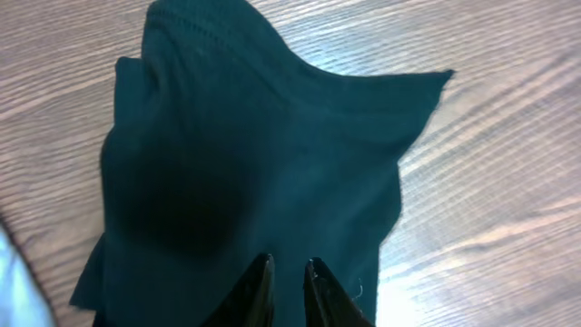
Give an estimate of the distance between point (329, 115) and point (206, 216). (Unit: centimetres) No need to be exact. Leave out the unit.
12
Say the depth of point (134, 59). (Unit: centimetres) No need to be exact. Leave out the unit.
21
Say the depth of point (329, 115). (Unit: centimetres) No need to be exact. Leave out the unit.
23
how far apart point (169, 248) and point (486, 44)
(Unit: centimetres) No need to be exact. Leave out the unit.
30
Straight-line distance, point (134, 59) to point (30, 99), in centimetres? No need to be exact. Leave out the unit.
8
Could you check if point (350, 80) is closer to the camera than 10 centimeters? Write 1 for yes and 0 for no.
0
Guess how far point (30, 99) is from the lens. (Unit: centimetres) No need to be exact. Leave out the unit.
21
